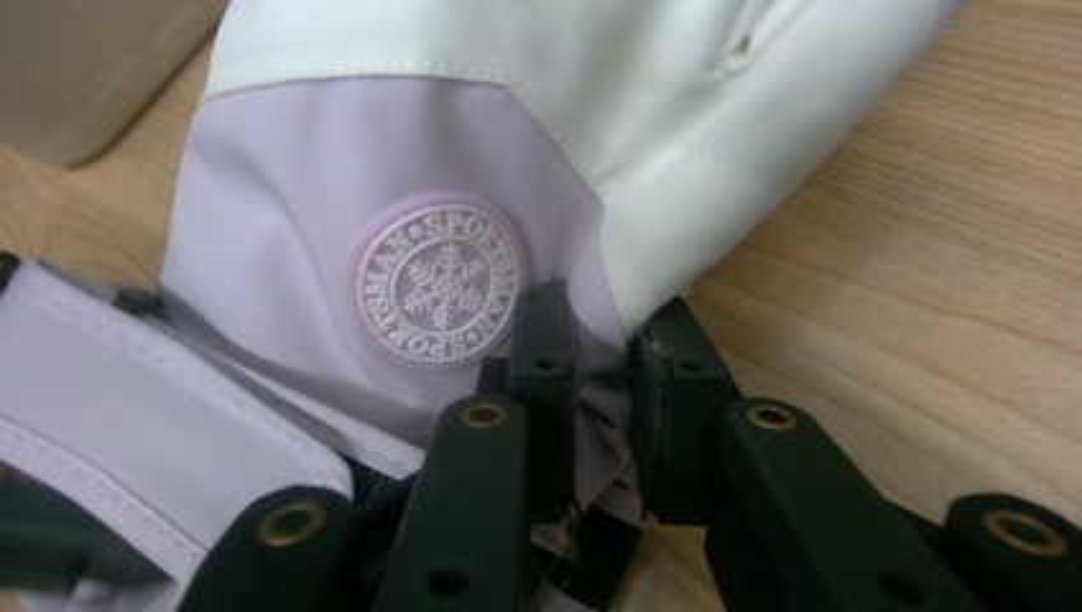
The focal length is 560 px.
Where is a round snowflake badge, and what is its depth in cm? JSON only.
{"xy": [440, 279], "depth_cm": 8.8}
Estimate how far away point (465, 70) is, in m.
0.081
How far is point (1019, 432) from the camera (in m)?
0.100
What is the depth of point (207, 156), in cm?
8.8
